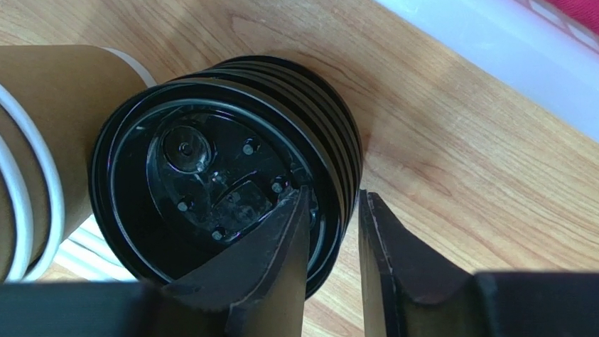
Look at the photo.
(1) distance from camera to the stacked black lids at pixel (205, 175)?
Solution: 16.6 centimetres
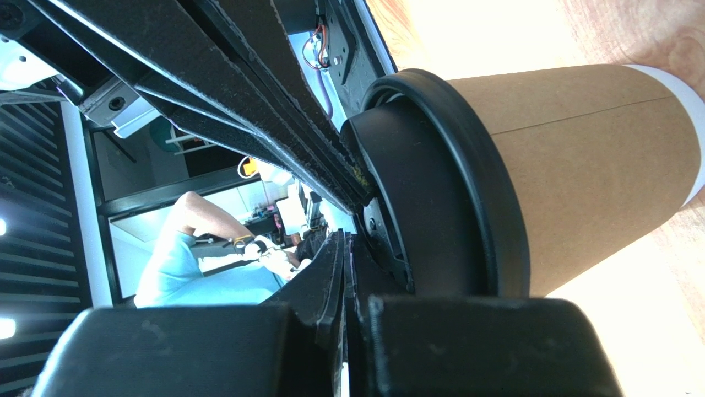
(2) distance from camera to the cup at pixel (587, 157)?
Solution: 9.2 centimetres
